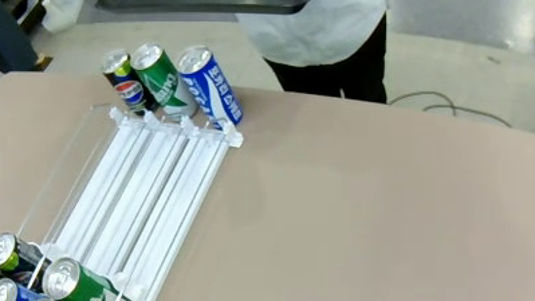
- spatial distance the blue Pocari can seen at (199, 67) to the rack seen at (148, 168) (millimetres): 188
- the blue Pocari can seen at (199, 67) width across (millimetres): 49
